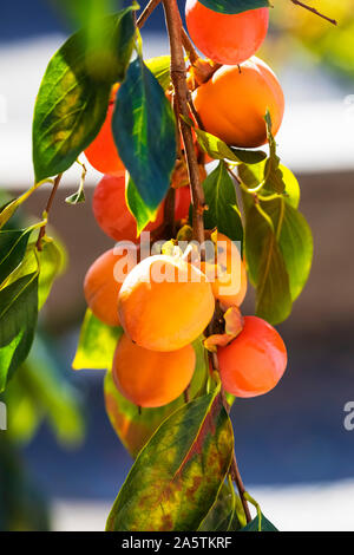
- Estimate depth: the surface at x=115, y=76. In cm, please.
- 77.7 cm
- Give an estimate of the distance between the leaf with brown spots at x=177, y=471 and the drooping leaf at x=78, y=93. In cm, please.
- 26.6 cm
- What depth would a depth sensor at the camera report for the drooping leaf at x=78, y=93? In cm, please.
- 79.4 cm
- How far back from the lens is the leaf with brown spots at x=177, y=471? In cm, please.
- 82.9 cm
- What's the range from the camera to the surface at x=2, y=357? In cm, please.
- 89.2 cm
- The surface at x=10, y=322 — depth? In cm, please.
- 89.6 cm
- What's the length of the vector from the surface at x=10, y=322 to the surface at x=122, y=51? In cm, please.
- 23.5 cm
- What's the distance to the surface at x=122, y=51 from the camera position? In cm, please.
- 77.2 cm
